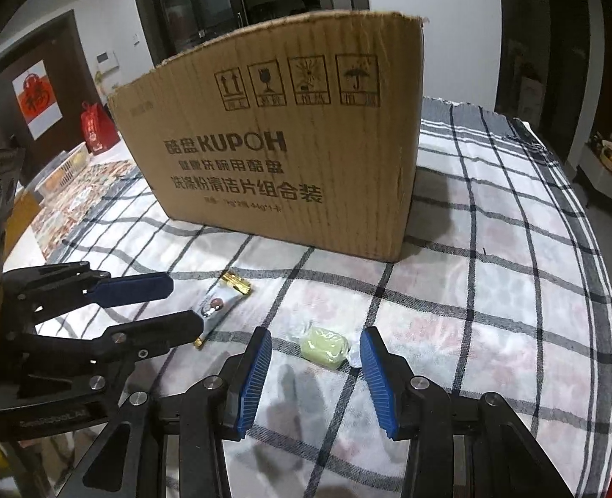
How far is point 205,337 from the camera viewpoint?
0.512 ft

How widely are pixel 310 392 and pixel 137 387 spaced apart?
0.12 m

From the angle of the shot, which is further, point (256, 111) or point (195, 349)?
point (195, 349)

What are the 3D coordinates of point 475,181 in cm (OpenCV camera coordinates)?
(17.2, -7.1, 21.9)

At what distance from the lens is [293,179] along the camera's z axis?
0.477 feet

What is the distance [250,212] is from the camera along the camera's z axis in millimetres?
187

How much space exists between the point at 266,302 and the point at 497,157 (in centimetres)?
31.6

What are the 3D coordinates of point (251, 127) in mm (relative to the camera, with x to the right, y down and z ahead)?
(-29, -65, 126)

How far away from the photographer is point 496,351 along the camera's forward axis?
11.6cm

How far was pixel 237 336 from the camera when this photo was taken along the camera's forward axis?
154mm

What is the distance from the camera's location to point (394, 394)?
0.224 ft

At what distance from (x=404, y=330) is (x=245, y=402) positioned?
103mm

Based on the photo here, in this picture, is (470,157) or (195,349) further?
(470,157)

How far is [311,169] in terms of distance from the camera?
135 mm

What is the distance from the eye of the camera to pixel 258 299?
17.0 centimetres

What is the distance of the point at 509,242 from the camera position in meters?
0.16

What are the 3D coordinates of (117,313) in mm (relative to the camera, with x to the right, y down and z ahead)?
(-167, 54, 181)

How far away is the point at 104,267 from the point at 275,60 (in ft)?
0.89

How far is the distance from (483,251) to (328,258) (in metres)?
0.12

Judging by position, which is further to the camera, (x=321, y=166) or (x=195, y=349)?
(x=195, y=349)

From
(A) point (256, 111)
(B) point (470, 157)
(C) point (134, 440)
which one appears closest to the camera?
(C) point (134, 440)

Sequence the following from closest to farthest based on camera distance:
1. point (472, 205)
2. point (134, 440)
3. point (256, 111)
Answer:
point (134, 440) → point (256, 111) → point (472, 205)

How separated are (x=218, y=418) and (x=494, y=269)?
188 millimetres
